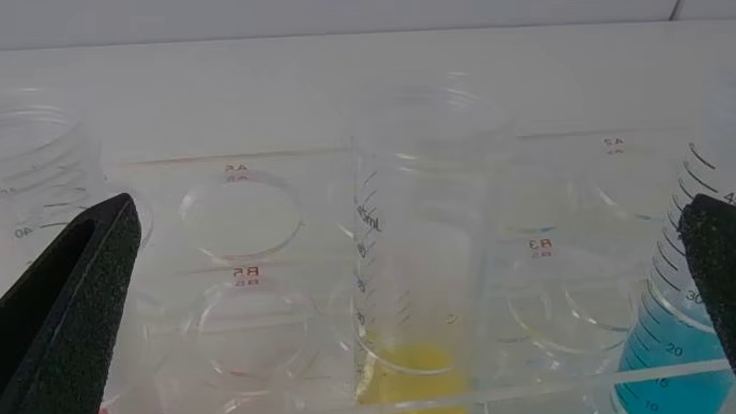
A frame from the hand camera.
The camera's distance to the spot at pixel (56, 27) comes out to 33.0 centimetres.
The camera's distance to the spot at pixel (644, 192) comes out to 29.6 centimetres.
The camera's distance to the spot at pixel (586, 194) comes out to 29.3 centimetres.
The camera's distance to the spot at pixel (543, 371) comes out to 23.1 centimetres.
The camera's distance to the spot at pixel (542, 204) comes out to 28.7 centimetres.
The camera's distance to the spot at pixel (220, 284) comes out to 24.5 centimetres.
